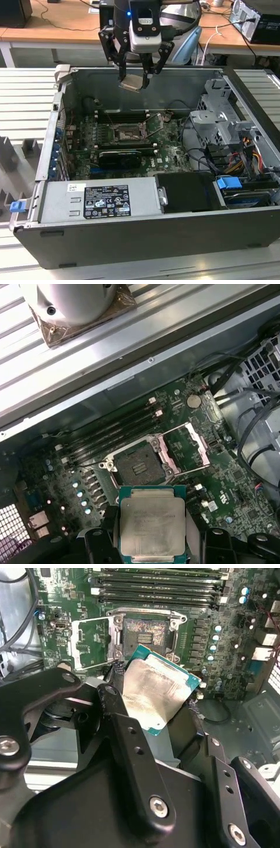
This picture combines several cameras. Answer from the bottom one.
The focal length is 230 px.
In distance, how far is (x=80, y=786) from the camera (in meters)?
0.066

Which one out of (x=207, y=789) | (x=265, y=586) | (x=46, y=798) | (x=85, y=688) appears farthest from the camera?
(x=265, y=586)

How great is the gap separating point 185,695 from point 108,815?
9.4 cm

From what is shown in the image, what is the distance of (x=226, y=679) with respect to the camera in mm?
345

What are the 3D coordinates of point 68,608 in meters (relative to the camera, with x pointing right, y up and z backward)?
(-0.091, 0.126, -0.287)

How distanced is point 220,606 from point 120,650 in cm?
13.5

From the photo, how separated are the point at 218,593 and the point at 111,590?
0.125 m

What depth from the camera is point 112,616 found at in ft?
0.930

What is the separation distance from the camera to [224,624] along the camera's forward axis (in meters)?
0.297

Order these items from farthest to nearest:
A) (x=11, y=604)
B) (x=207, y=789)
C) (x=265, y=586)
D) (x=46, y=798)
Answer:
(x=11, y=604) > (x=265, y=586) > (x=207, y=789) > (x=46, y=798)

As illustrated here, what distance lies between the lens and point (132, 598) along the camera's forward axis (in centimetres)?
27.9

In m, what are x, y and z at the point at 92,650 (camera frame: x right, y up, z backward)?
(-0.067, 0.080, -0.320)

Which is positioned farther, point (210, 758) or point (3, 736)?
point (210, 758)

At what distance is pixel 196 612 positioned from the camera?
0.289 metres

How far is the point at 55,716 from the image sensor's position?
4.10 inches

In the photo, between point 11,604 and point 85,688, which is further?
point 11,604

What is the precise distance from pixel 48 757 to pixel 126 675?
0.510 feet

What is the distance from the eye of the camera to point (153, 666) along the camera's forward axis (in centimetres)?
13.6

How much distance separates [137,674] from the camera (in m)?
0.135

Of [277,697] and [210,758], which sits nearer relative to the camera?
[210,758]

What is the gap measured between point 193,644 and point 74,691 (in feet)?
0.792

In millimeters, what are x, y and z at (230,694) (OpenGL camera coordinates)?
(140, 21, -361)

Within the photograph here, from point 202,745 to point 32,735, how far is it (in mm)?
79
